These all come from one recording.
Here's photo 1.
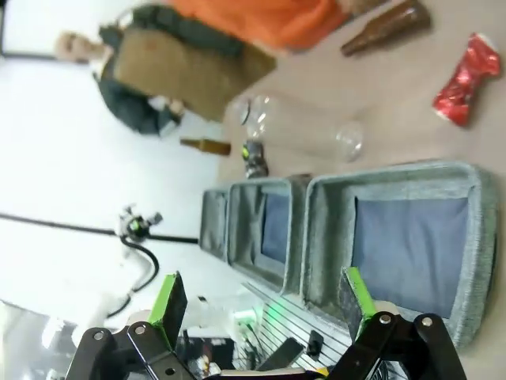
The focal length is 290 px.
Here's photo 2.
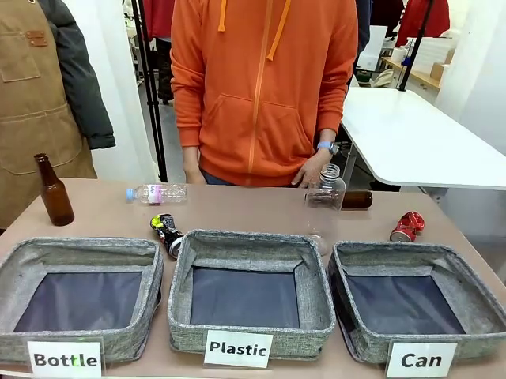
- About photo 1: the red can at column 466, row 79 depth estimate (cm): 26
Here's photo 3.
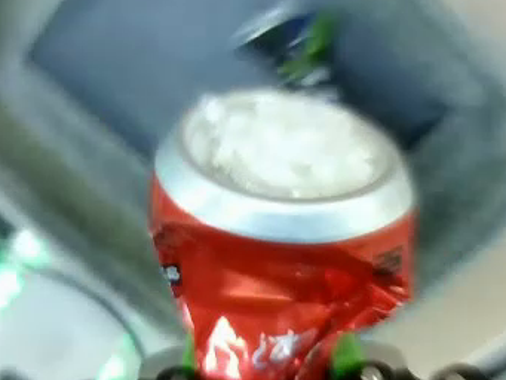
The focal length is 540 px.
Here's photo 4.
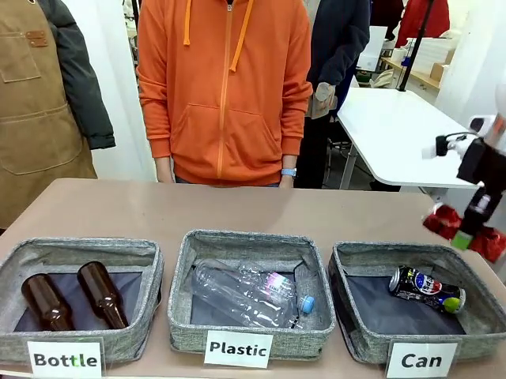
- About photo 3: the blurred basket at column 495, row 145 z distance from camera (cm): 27
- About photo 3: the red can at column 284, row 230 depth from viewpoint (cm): 10
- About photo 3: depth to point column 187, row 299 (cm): 10
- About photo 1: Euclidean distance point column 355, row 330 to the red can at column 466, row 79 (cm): 33
